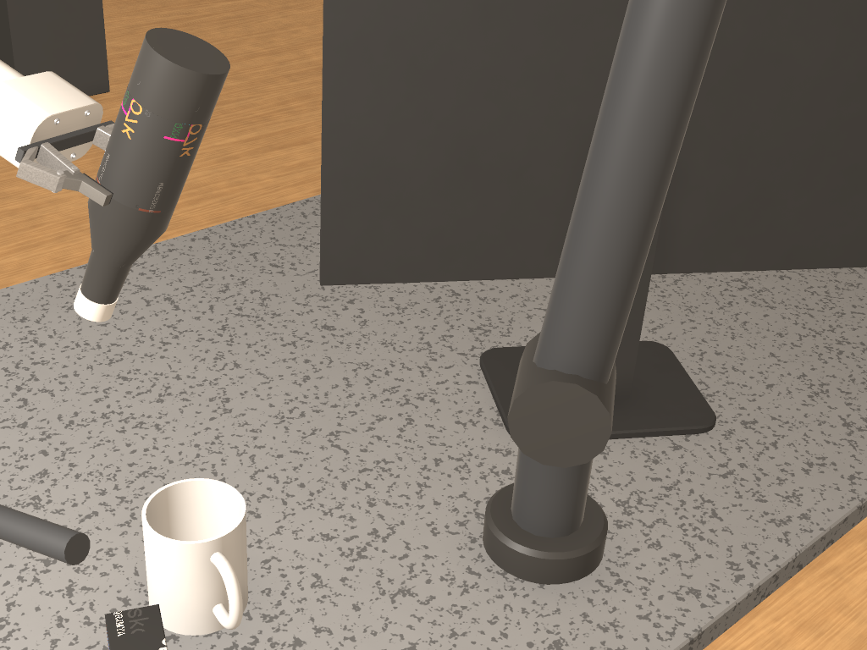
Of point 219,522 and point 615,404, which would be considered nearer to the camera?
point 219,522

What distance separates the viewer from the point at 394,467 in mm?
1082

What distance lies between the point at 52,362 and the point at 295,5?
4039 millimetres

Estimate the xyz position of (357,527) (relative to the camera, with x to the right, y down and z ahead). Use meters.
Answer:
(-0.066, 0.177, 1.004)

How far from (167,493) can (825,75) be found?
70.0 cm

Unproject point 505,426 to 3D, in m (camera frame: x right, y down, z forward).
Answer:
(0.072, 0.101, 1.143)

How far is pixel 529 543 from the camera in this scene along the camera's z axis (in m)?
0.947

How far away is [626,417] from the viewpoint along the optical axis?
3.806 ft

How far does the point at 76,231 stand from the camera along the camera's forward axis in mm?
2974

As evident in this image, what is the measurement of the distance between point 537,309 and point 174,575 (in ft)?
2.076

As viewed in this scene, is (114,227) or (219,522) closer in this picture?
(114,227)

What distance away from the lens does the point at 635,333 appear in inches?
45.19

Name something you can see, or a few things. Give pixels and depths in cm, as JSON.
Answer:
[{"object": "monitor", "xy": [511, 134], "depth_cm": 104.3}, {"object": "mug", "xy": [196, 565], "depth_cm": 84.9}]

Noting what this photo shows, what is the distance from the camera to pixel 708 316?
1375mm

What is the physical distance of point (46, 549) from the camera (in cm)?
76.3

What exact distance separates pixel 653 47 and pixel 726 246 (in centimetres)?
44.1

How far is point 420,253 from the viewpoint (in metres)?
1.087

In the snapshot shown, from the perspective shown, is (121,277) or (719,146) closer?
(121,277)
